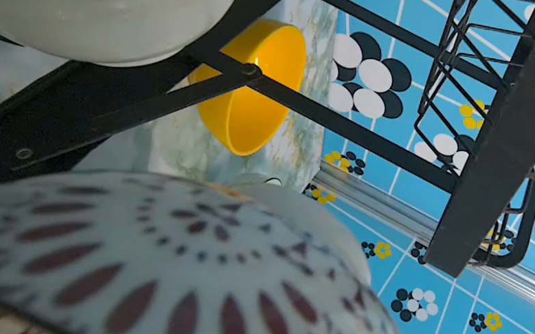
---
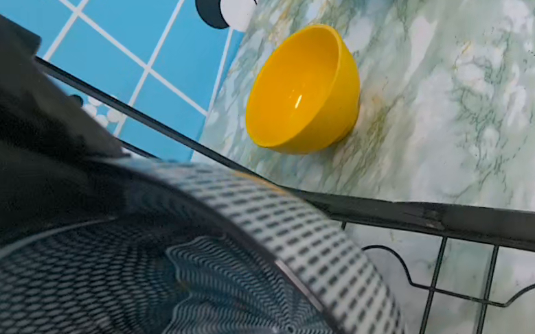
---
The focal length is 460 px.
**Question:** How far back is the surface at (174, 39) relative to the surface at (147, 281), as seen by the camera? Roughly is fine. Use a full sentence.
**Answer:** Relative to the surface at (147, 281), the surface at (174, 39) is further back by 52 cm.

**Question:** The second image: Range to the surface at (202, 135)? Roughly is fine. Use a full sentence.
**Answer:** The camera is separated from the surface at (202, 135) by 62 cm.

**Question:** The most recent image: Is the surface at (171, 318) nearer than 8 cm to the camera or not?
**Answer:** No.

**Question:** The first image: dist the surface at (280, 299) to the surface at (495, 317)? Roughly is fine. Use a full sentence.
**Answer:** The straight-line distance between the surface at (280, 299) and the surface at (495, 317) is 80 cm.

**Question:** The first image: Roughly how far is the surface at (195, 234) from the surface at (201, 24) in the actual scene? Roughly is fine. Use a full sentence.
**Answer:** The surface at (201, 24) lies at a distance from the surface at (195, 234) of about 15 cm.

